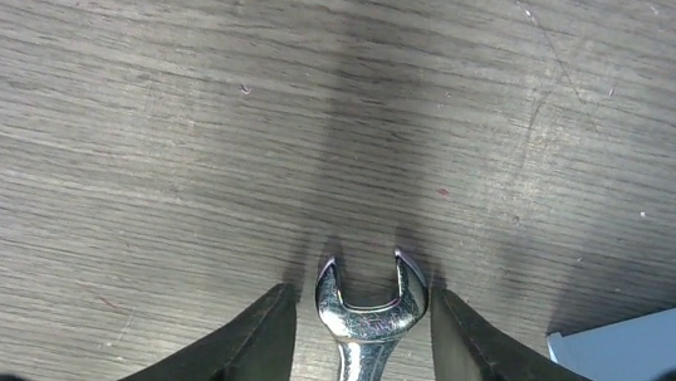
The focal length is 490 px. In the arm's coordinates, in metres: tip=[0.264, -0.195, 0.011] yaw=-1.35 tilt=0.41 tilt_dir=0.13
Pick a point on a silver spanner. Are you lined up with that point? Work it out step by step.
Silver spanner: pixel (366, 332)
Where the gripper would land: (361, 294)
Gap right in the picture ≈ 0.002 m
Gap up in the picture ≈ -0.010 m
Picture right, in the arm's axes = (cos(yaw), sin(yaw)) = (cos(-1.35), sin(-1.35)) = (0.219, -0.976)
Picture up, in the arm's axes = (-sin(yaw), cos(yaw)) = (0.976, 0.219)
Move = gap right · picture right + gap up · picture up = 0.002 · (0.219, -0.976) + (-0.010) · (0.976, 0.219) = (-0.009, -0.004) m
Goal = tip + move = (0.264, -0.195) + (-0.009, -0.004) = (0.255, -0.199) m
Distance to move = √((-0.009)² + (-0.004)²) = 0.010 m
Lined up (within 0.02 m)? 0.010 < 0.02, so yes
